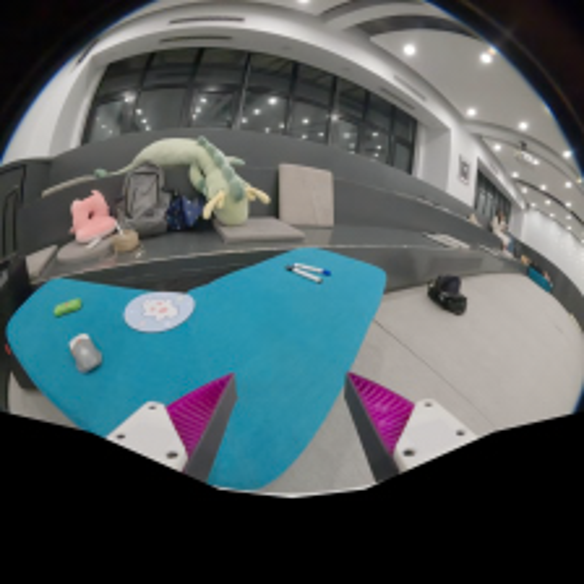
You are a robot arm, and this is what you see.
(1) I'm checking: the white round disc at pixel (157, 311) further than 100 cm from the camera? Return a boolean.
Solution: false
(2) How far back from the lens is the black bag at pixel (449, 298)? Roughly is fine.
Solution: The camera is separated from the black bag at pixel (449, 298) by 165 cm.
(3) Is the spot at pixel (272, 434) nearer than 20 cm to the camera or not? Return a boolean.
Solution: false
(4) depth from camera for the large teal mat at pixel (275, 353)
Roughly is fine.
Solution: In camera coordinates, the large teal mat at pixel (275, 353) has a depth of 44 cm.
(5) What's the distance from my viewpoint to the spot at pixel (170, 288)? Roughly is fine.
Solution: The distance between the camera and the spot at pixel (170, 288) comes out to 89 cm.
